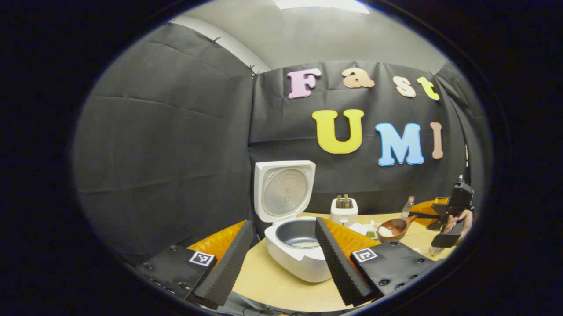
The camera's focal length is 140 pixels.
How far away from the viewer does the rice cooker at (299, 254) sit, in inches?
~12.5 inches
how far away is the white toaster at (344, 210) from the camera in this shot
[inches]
~23.2 inches
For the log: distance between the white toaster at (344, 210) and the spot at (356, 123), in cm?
~63.0 centimetres
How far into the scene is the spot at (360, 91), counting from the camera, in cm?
~81.3 centimetres
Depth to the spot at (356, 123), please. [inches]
~32.0 inches
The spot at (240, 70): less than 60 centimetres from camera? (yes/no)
no
